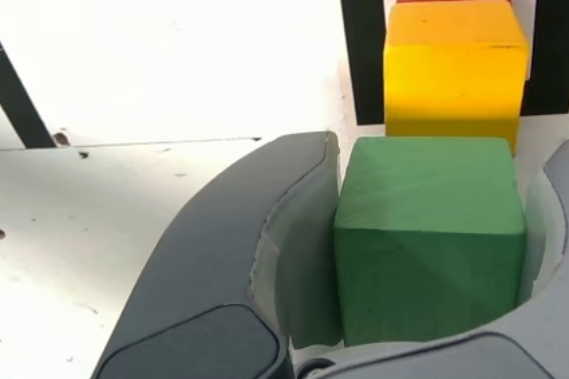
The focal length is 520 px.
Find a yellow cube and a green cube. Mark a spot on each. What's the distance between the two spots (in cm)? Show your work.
Yellow cube: pixel (454, 54), depth ≈ 14.1 cm
Green cube: pixel (395, 244), depth ≈ 10.3 cm
Gap across the image ≈ 5.1 cm
Depth gap = 14.1 - 10.3 = 3.8 cm
Straight-line distance = √(gap across the image² + depth gap²) = √(5.1² + 3.8²) = 6.4 cm
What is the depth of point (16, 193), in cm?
31.4
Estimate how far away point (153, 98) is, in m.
0.26
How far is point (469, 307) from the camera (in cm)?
10.7
